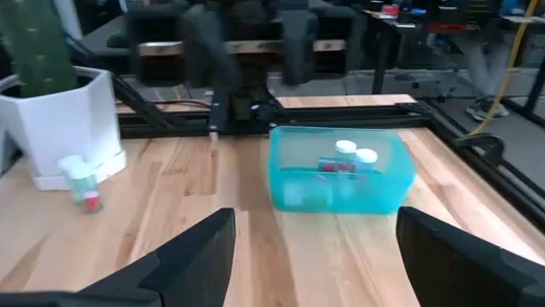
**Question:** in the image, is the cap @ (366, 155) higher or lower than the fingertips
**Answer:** In the image, the cap @ (366, 155) appears higher than the fingertips.

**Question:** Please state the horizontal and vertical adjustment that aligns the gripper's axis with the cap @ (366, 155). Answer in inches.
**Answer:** The in-plane displacement from the gripper axis to the cap @ (366, 155) amounts to 3.5 inches right and 3.5 inches down.

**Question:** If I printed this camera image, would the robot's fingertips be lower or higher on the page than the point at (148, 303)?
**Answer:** In the camera image, the robot's fingertips appear higher than the point at (148, 303).

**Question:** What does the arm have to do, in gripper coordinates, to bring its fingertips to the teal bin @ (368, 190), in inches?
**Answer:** Using the gripper's own axes, the move from the fingertips to the teal bin @ (368, 190) is 3.4 inches right, 4.8 inches down and 11.0 inches forward.

